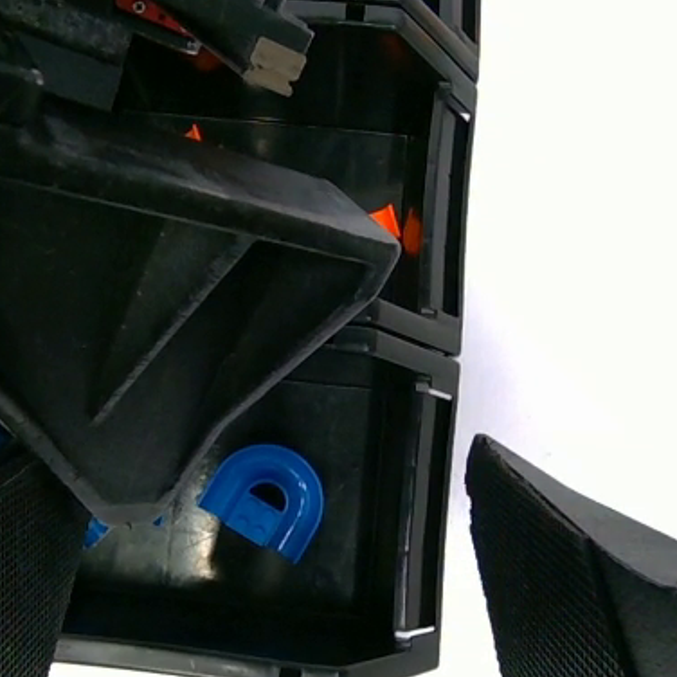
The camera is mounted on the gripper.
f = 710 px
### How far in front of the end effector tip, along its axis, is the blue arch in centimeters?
5.7 cm

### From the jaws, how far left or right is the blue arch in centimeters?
left 1.2 cm

